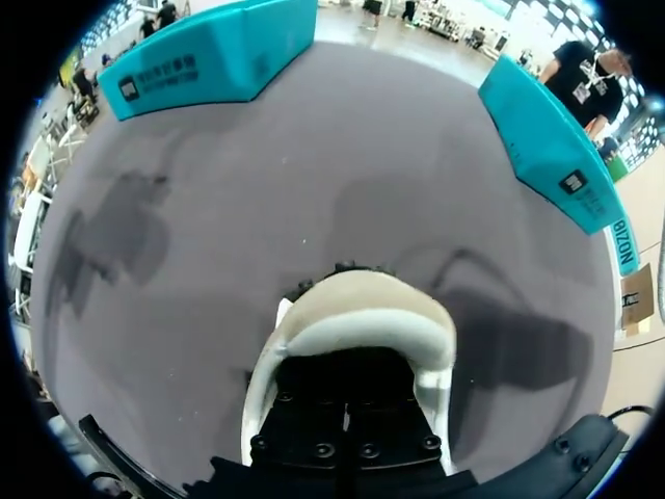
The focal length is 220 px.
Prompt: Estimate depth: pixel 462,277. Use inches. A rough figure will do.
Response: Close to 7 in.

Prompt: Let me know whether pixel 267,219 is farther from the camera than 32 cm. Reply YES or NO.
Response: NO

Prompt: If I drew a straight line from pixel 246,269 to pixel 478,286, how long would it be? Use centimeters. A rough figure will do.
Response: 21 cm

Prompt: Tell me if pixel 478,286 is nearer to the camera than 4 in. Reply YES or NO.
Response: NO

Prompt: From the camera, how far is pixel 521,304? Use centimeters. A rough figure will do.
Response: About 19 cm.

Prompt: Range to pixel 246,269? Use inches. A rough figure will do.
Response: Around 6 in.

